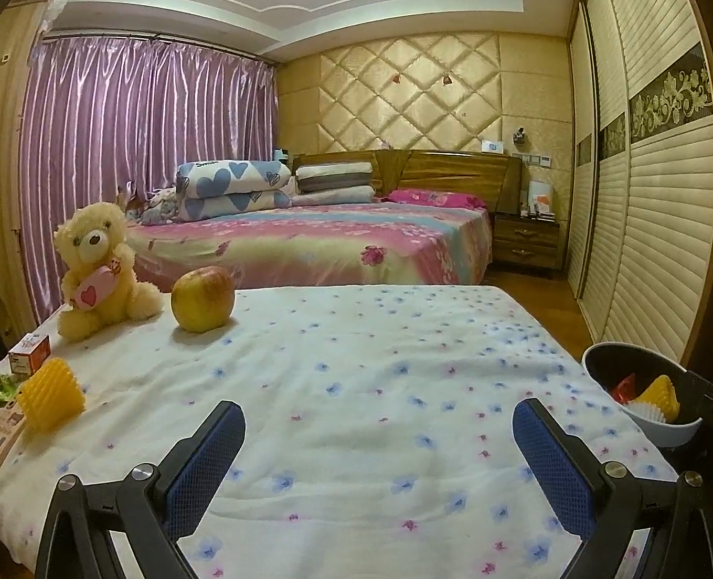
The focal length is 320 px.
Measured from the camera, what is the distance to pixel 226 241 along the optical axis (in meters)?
1.093

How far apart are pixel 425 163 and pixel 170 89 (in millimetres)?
2344

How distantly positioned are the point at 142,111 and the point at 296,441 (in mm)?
2808

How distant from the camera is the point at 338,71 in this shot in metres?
2.811

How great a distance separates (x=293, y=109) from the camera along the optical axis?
10.352 ft

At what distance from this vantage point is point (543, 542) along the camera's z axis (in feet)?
0.384

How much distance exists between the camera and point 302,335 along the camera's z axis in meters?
0.387

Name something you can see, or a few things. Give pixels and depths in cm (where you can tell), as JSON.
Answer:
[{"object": "apple", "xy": [203, 299], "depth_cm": 38.1}, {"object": "big bed", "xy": [323, 244], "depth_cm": 89.5}, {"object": "bin", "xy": [659, 433]}, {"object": "small red-and-white box", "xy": [29, 354]}, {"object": "yellow foam fruit net", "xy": [53, 396]}, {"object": "teddy bear", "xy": [97, 270]}]

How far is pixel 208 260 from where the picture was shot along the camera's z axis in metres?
1.092

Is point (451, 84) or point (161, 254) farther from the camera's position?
point (451, 84)

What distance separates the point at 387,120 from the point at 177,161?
1.932 metres

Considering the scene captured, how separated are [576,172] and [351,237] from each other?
2.267m

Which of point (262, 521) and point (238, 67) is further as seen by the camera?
point (238, 67)

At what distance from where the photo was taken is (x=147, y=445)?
0.199 m

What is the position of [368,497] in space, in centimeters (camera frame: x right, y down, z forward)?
(0.5, 12.7, 16.9)

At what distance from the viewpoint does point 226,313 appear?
0.417m

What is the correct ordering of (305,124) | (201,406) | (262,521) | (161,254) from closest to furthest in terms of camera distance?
(262,521)
(201,406)
(161,254)
(305,124)

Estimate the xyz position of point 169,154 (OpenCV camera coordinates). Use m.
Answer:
(-1.585, -1.153, 2.233)
